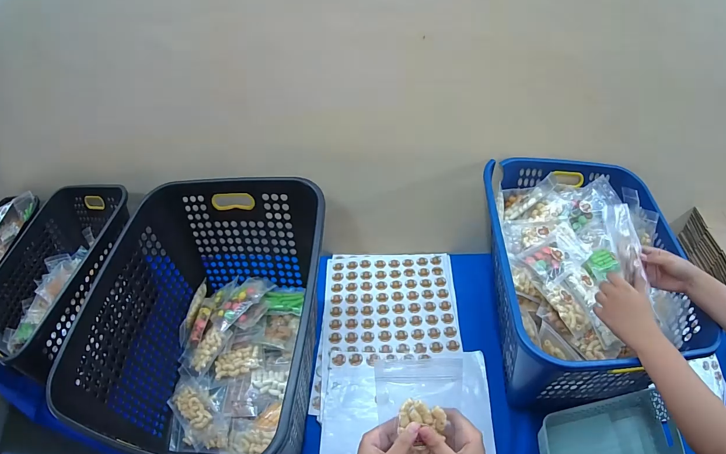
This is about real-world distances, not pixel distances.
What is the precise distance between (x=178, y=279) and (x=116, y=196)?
288mm

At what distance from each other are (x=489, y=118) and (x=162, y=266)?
2.784 feet

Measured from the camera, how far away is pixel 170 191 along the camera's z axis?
72.5 cm

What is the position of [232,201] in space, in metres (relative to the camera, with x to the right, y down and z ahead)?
(-0.285, -0.056, 0.741)

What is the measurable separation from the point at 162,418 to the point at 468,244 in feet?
3.01

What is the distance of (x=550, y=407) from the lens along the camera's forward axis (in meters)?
0.58

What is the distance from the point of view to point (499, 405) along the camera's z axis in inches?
25.48

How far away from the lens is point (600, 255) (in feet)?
2.19

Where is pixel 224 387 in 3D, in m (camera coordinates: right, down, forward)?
(-0.314, 0.346, 0.688)

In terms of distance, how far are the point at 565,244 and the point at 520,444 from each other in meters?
0.44

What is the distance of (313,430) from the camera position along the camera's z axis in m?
0.63

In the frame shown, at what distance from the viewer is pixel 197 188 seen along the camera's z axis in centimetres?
72.9

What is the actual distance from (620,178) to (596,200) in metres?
0.12

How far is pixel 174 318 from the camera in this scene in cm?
78.4

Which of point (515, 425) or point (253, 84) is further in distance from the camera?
point (253, 84)

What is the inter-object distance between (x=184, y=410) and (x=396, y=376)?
55.7 centimetres

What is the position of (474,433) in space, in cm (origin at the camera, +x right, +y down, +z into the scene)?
(11.9, 22.9, 33.5)

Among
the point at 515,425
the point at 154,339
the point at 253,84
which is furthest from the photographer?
the point at 253,84

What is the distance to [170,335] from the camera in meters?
0.75

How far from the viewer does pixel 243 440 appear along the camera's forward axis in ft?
1.94

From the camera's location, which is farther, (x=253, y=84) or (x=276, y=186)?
(x=253, y=84)

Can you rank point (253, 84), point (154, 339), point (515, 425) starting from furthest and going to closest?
point (253, 84)
point (154, 339)
point (515, 425)
